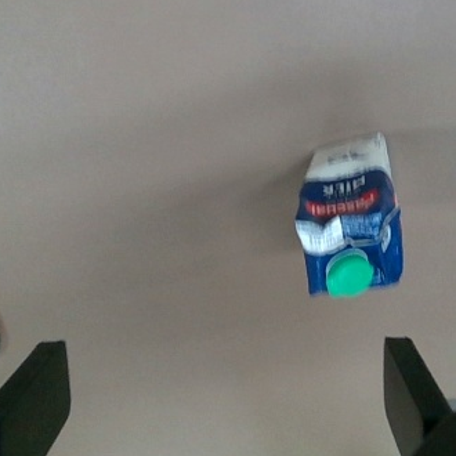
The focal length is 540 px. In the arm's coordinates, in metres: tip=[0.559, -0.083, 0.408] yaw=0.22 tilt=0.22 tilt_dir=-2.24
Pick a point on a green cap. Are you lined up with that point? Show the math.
Green cap: pixel (348, 274)
Where the gripper would land: (313, 112)
Offset right in the image ≈ 0.039 m
Offset up in the image ≈ -0.081 m
Image right, in the arm's axes = (cos(yaw), sin(yaw)) = (cos(0.22), sin(0.22)) = (0.976, 0.218)
Image up, in the arm's axes = (-sin(yaw), cos(yaw)) = (-0.218, 0.976)
Move = offset right * image right + offset up * image up = 0.039 * (0.976, 0.218) + (-0.081) * (-0.218, 0.976) = (0.056, -0.071) m
Goal = tip + move = (0.559, -0.083) + (0.056, -0.071) = (0.615, -0.154) m
Length of the move = sqrt(0.056^2 + (-0.071)^2) = 0.090 m
Lined up (within 0.02 m)? 0.090 >= 0.02, so no
